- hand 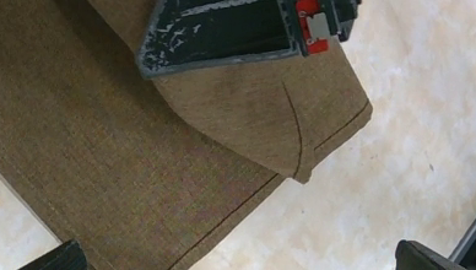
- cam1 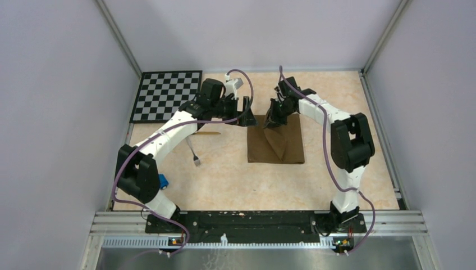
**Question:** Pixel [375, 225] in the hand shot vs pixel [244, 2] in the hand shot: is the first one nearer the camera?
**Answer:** No.

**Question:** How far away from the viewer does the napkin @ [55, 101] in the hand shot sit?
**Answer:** Approx. 29.8 centimeters.

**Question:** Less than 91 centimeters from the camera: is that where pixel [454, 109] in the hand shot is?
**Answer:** Yes.

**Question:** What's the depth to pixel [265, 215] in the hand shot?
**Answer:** Approx. 37.8 centimeters.

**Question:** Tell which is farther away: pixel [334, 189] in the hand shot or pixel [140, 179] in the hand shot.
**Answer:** Pixel [334, 189] in the hand shot.

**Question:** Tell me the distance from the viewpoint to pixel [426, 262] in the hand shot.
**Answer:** Approx. 12.3 centimeters.

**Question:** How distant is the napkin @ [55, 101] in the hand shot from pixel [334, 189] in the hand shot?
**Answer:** Approx. 22.2 centimeters.

